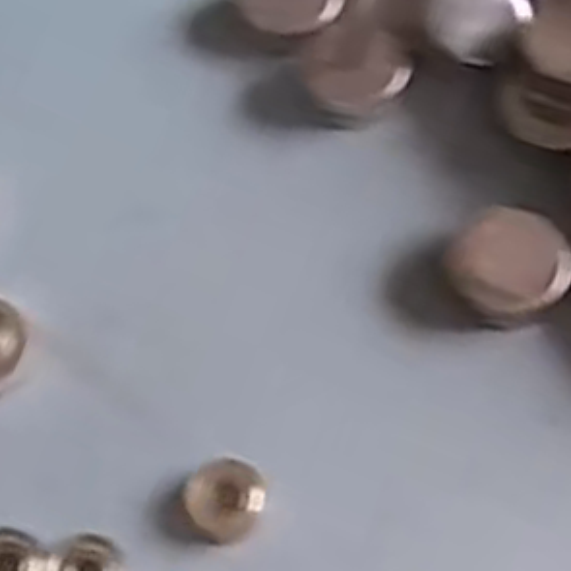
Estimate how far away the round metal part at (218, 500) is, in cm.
35.7
